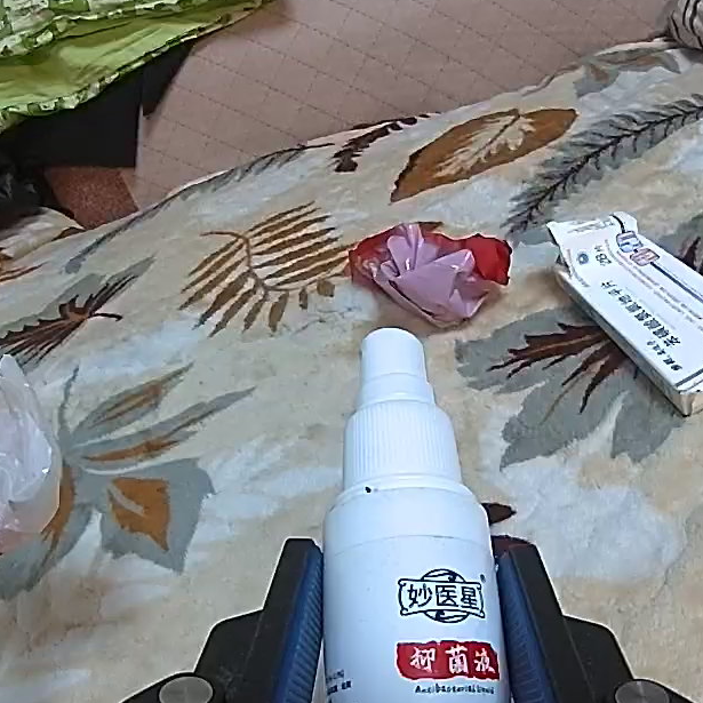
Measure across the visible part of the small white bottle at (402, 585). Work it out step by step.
Real size ≈ 2.7 cm
Edges: (323, 590), (494, 581)
Apparent size = √((494 - 323)² + (590 - 581)²) = 171 px
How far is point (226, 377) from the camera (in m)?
0.34
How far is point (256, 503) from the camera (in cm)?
26.9
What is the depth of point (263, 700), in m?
0.08
